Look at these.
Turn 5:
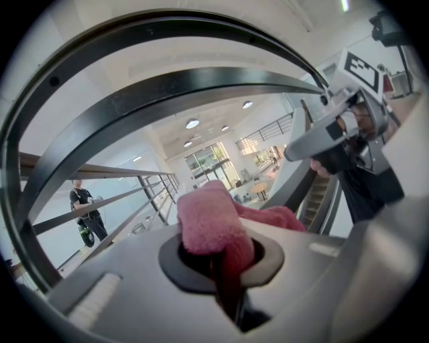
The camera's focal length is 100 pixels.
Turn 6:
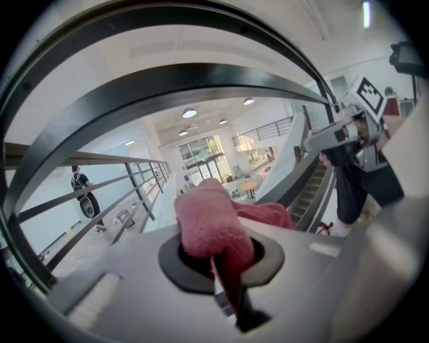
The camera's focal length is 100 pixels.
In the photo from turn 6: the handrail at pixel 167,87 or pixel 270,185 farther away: Pixel 270,185.
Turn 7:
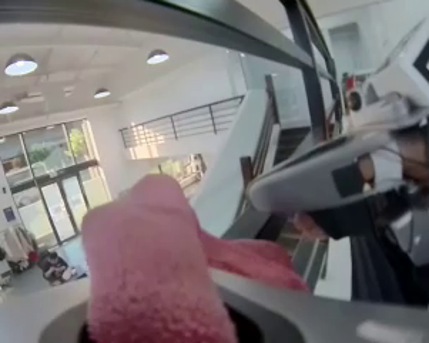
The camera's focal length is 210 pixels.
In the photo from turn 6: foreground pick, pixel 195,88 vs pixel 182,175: Pixel 195,88.
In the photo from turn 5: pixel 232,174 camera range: 715cm.
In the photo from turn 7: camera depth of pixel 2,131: 427cm.
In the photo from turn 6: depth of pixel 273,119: 479cm.
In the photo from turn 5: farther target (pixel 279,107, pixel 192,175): Pixel 192,175.
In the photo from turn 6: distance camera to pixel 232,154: 736cm.
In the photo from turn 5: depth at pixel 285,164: 236cm.
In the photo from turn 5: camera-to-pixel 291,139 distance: 262cm.
